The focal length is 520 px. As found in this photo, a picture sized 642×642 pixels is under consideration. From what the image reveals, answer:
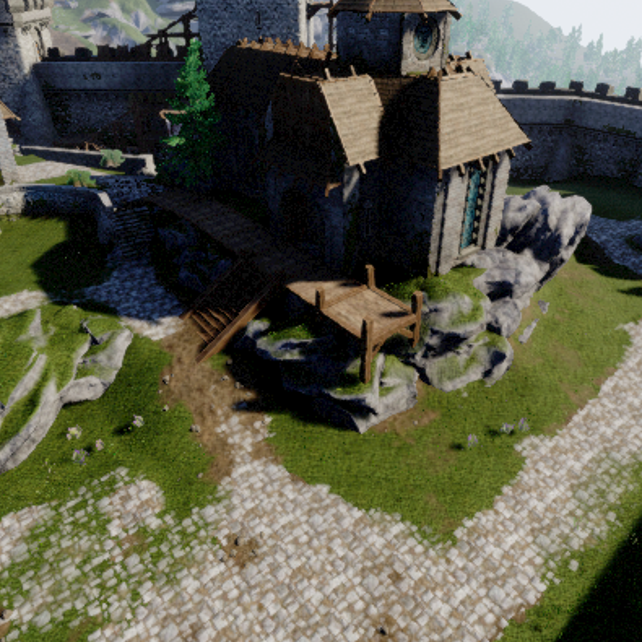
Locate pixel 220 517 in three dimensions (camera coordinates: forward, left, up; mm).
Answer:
(19833, 3592, -6830)

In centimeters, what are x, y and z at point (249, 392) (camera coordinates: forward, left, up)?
(2376, 316, -300)

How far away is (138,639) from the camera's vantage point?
16733 millimetres

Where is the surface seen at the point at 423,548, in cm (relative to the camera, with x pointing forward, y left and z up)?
(1889, -346, -749)

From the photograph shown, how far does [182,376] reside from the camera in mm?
23844

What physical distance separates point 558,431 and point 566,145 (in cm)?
3944

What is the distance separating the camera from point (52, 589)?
17877 mm

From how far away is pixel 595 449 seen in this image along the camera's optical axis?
2236 cm

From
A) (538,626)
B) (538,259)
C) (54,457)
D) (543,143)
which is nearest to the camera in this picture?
(538,626)

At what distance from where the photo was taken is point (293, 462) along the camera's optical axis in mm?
21758

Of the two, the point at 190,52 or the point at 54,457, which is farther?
the point at 190,52

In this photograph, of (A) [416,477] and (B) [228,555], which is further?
(A) [416,477]

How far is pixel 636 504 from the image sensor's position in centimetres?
2031

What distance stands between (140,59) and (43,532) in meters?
46.7

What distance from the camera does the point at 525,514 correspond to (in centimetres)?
1998

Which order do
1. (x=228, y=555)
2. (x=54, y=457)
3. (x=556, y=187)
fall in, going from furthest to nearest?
(x=556, y=187) > (x=54, y=457) > (x=228, y=555)

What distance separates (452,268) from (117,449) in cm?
1753

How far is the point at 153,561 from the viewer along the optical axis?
18.6 meters

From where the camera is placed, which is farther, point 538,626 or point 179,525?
point 179,525

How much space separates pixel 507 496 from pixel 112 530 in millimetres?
14262

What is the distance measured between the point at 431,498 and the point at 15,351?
720 inches

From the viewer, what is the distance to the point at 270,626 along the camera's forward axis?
17.0 meters

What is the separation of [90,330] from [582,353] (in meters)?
24.2
